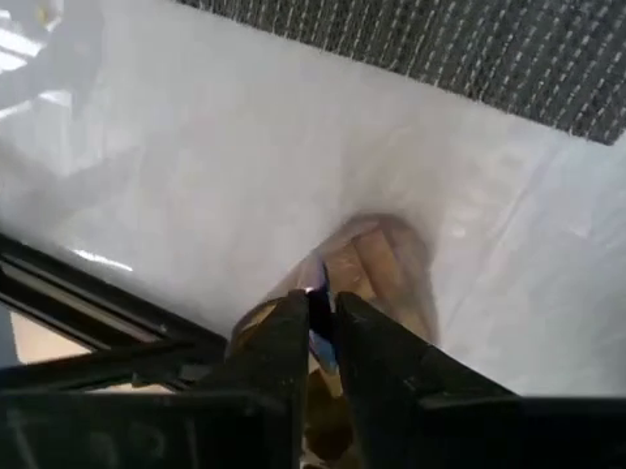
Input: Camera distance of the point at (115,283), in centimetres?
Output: 36.0 centimetres.
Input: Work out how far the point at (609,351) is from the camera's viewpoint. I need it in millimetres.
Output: 261 millimetres.
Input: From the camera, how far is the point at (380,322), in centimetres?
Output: 8.4 centimetres.
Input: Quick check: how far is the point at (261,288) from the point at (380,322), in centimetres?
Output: 24.2 centimetres.
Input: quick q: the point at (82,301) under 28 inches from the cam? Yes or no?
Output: Yes.
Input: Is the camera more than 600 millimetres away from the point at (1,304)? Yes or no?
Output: No.
